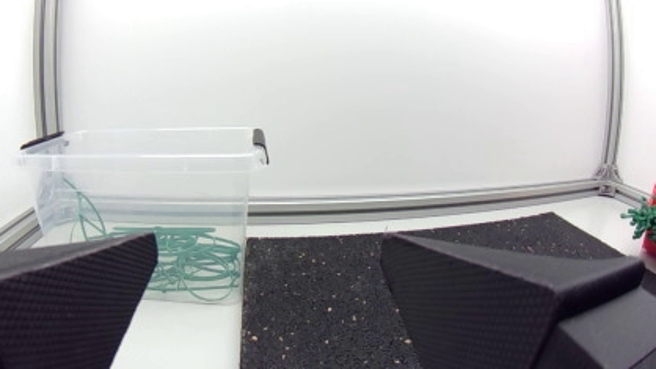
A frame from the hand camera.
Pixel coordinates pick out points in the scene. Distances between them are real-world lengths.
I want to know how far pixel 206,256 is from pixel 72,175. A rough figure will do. ~16 cm
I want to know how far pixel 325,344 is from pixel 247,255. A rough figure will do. ~20 cm
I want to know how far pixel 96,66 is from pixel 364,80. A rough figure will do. ~49 cm
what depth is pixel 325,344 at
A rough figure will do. ~31 cm
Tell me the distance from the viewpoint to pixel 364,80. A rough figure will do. ~62 cm
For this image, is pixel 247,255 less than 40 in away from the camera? yes
